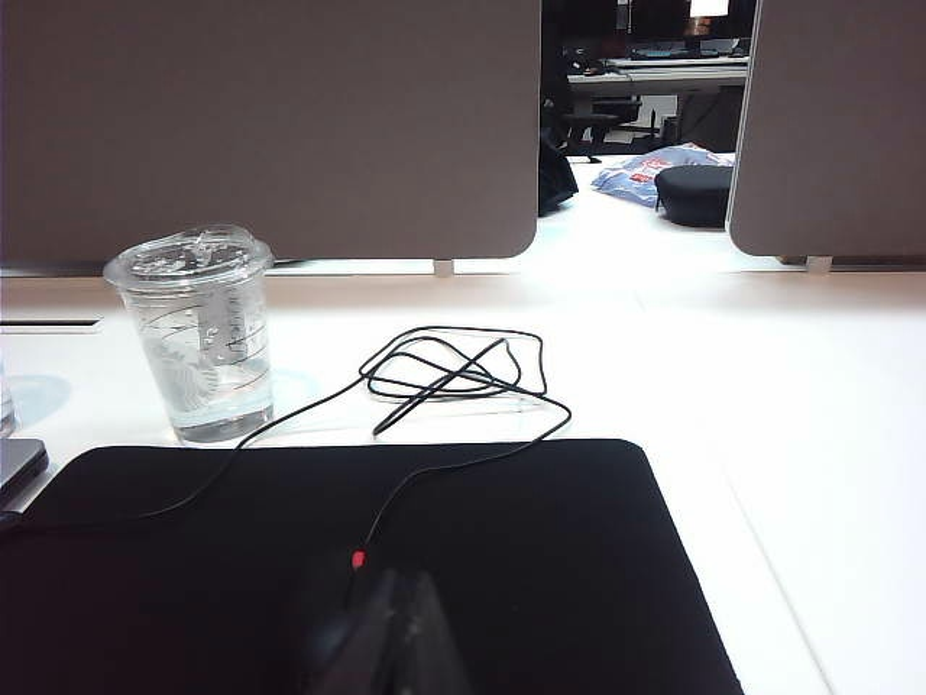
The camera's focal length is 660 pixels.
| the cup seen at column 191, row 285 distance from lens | 14.7 inches |
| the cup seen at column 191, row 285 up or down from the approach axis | down |
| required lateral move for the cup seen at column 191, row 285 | left |
